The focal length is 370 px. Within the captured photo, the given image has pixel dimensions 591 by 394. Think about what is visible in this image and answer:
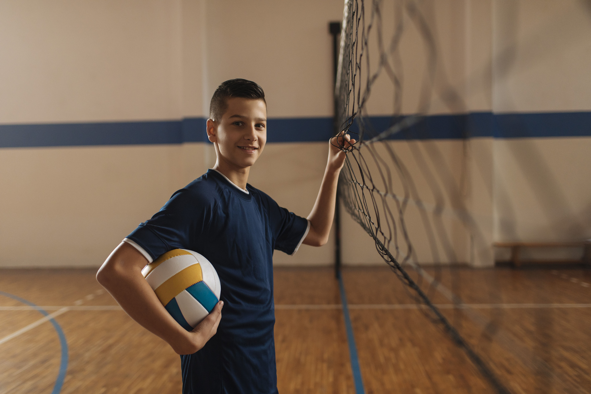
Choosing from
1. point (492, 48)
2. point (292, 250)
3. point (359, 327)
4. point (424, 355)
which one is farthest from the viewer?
point (492, 48)

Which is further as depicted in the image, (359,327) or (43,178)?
(43,178)

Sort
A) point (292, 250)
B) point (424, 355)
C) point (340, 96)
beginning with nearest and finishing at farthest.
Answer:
point (292, 250), point (424, 355), point (340, 96)

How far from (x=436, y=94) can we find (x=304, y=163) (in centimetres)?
181

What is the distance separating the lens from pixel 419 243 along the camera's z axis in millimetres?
4695

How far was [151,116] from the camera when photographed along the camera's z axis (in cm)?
488

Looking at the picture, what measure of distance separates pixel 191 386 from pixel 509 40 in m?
4.95

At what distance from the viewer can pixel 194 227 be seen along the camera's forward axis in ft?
3.07

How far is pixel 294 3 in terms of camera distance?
4.74 m

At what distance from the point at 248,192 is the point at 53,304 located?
132 inches

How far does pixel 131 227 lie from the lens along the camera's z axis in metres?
4.91

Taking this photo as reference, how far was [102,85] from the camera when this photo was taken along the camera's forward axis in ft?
16.1

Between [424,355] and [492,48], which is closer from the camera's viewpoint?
[424,355]

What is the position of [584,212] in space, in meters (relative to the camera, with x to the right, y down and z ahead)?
(3.12, 0.17, 4.01)

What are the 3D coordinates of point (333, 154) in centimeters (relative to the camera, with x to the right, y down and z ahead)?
(14, -15, 133)

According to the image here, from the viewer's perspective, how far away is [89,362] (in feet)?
7.68

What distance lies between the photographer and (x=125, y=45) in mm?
4852

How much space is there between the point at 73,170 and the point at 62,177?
0.18 metres

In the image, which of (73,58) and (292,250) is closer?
(292,250)

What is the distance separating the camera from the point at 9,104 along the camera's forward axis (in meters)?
4.93

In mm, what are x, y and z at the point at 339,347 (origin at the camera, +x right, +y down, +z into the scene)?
(294, 1012, 2492)

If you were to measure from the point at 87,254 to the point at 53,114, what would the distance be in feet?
6.28

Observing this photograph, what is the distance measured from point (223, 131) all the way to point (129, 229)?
4359 mm
